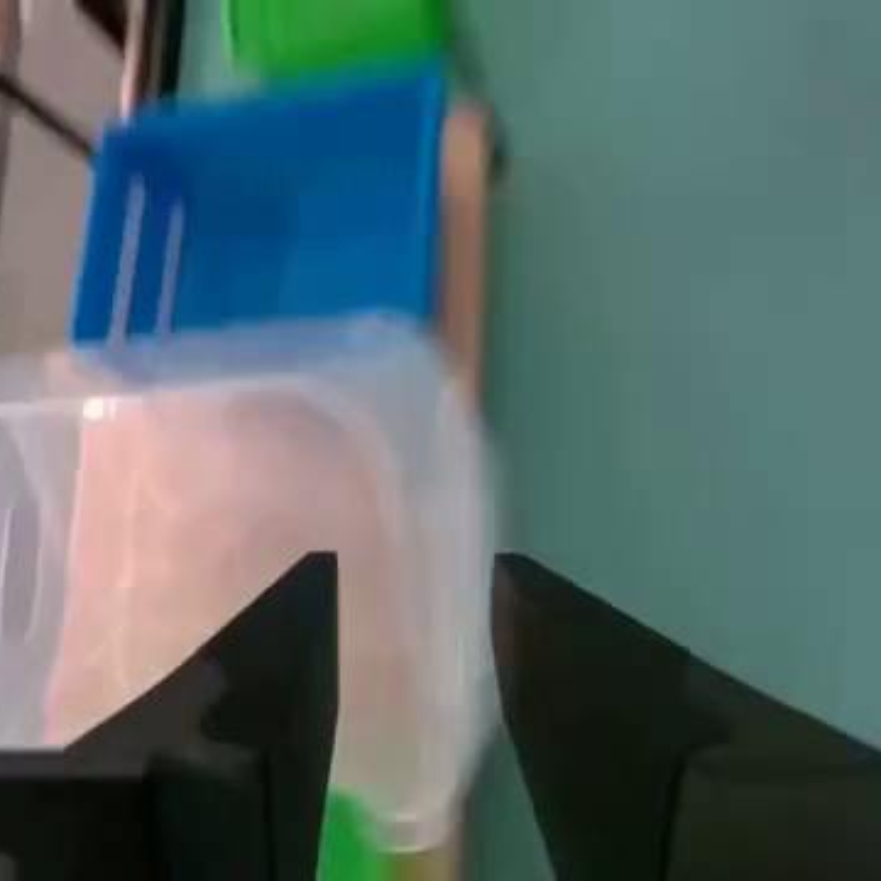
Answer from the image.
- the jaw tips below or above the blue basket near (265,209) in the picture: below
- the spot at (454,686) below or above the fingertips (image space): below
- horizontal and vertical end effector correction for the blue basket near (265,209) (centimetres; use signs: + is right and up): (-4.9, 3.4)
